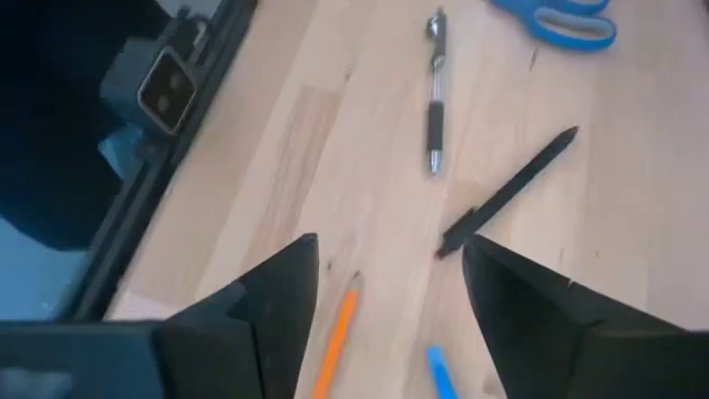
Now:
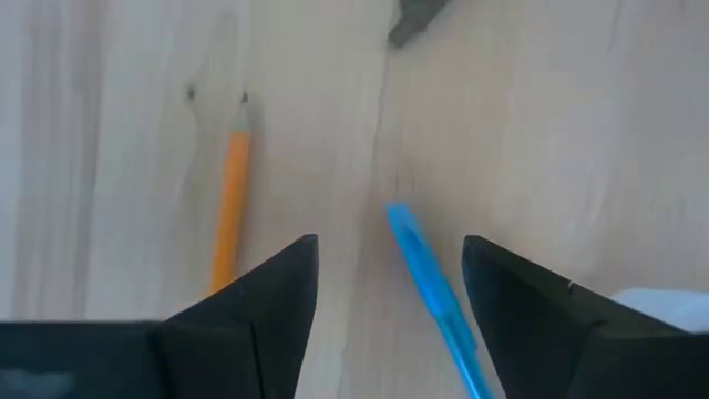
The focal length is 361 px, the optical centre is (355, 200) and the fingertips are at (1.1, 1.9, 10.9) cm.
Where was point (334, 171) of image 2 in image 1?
[398, 320]
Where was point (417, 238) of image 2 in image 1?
[443, 370]
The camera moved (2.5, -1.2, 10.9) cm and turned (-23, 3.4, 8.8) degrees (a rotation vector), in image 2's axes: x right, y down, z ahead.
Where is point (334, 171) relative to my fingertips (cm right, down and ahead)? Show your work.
Same point in image 1: (398, 320)
Lens distortion: small
Corrected for the turn = (398, 320) rotated by (23, -3.4, -8.8) degrees = (381, 165)
Shift in x = 381 - 334 = 47 px
Pixels from centre = 381 - 355 = 26 px
Depth = (focal length × move right - pixels from centre × move ahead) / shift = (361 × 2.5 - 26 × 10.9) / 47 = (902.5 - 283.4) / 47 = 619.1 / 47 = 13.2 cm
Right of the camera = (x - centre x) × depth / focal length = (334 - 355) × 13.2 / 361 = -0.8 cm
Down from the camera = (y - centre y) × depth / focal length = (171 - 200) × 13.2 / 361 = -1.1 cm
From the fingertips = (right, down, depth) - fingertips = (-0.8, -1.1, 13.2) - (1.1, 1.9, 10.9) = (-1.9, -3.0, 2.3) cm
Would the fingertips close on that exact spot? no
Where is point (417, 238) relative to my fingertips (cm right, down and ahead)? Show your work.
Same point in image 1: (443, 370)
Lens distortion: small
Corrected for the turn = (443, 370) rotated by (23, -3.4, -8.8) degrees = (426, 201)
Shift in y = 201 - 238 = -37 px
Pixels from centre = 201 - 200 = 1 px
Depth = (focal length × move down - pixels from centre × move ahead) / shift = (361 × (-1.2) - 1 × 10.9) / (-37) = (-433.2 - 10.9) / (-37) = -444.1 / (-37) = 12.0 cm
Right of the camera = (x - centre x) × depth / focal length = (417 - 355) × 12.0 / 361 = 2.1 cm
Down from the camera = (y - centre y) × depth / focal length = (238 - 200) × 12.0 / 361 = 1.3 cm
From the fingertips = (right, down, depth) - fingertips = (2.1, 1.3, 12.0) - (1.1, 1.9, 10.9) = (1.0, -0.6, 1.1) cm
Would the fingertips close on that exact spot? maybe
